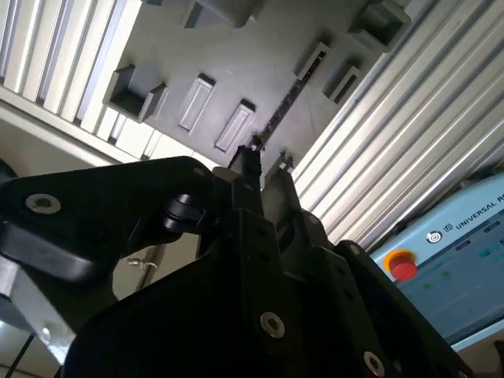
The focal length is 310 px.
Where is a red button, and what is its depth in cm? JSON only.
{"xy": [403, 268], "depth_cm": 35.4}
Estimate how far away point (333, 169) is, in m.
0.352
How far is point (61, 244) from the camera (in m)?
0.063
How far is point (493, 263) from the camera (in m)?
0.377
